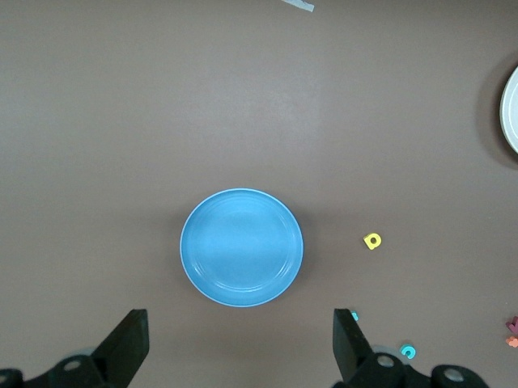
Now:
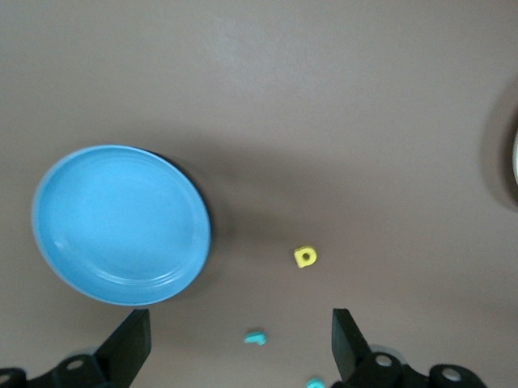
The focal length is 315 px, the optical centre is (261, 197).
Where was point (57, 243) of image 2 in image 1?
[196, 268]
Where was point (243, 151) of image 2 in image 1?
[312, 175]
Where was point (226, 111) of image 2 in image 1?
[295, 150]
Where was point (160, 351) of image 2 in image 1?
[279, 342]
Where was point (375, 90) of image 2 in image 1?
[392, 113]
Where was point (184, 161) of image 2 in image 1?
[273, 190]
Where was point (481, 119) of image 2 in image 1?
[471, 114]
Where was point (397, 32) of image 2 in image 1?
[396, 74]
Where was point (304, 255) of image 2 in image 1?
[372, 239]
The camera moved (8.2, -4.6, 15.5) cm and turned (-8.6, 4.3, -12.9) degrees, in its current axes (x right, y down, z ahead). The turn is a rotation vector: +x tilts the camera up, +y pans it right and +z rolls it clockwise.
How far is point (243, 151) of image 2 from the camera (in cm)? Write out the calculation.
Match in image 1: (312, 175)
Lens distortion: small
Without the rotation = (312, 175) rotated by (8.6, -4.3, 12.9) degrees = (298, 137)
Shift in x = 298 - 243 = 55 px
Pixels from centre = 298 - 261 = 37 px
Depth = (focal length * move right - pixels from centre * move ahead) / shift = (315 * 8.2 - 37 * 15.5) / 55 = (2583 - 573.5) / 55 = 2009.5 / 55 = 36.5 cm
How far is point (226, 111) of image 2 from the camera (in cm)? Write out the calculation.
Match in image 1: (295, 150)
Lens distortion: small
Without the rotation = (295, 150) rotated by (8.6, -4.3, 12.9) degrees = (287, 108)
Shift in x = 287 - 226 = 61 px
Pixels from centre = 287 - 261 = 26 px
Depth = (focal length * move right - pixels from centre * move ahead) / shift = (315 * 8.2 - 26 * 15.5) / 61 = (2583 - 403) / 61 = 2180 / 61 = 35.7 cm
